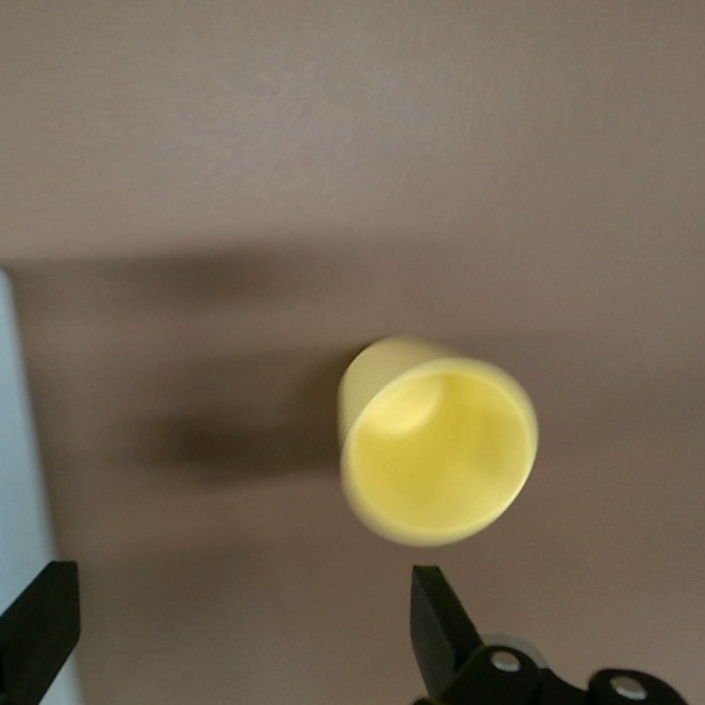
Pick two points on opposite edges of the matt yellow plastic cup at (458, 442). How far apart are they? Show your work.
Real span ≈ 7.9 cm
Edge pixels: (342, 442), (536, 442)
Span in pixels = 536 - 342 = 194 px
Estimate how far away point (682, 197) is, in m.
0.279
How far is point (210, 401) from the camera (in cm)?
29.9
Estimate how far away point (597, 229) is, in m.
0.282
